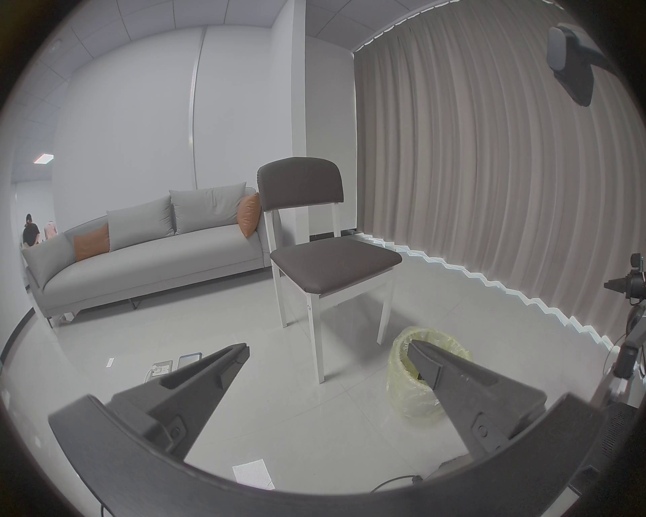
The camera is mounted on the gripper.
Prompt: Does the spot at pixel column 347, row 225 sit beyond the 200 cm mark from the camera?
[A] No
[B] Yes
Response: B

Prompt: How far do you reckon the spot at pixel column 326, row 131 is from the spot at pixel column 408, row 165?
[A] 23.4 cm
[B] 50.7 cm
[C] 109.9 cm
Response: C

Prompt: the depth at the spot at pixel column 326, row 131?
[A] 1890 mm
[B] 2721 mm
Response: A

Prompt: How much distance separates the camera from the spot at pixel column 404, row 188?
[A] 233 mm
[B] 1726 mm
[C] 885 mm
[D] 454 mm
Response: B

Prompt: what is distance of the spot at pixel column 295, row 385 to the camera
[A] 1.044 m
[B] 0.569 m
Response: B

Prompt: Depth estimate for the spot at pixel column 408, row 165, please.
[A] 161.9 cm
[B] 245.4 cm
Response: A

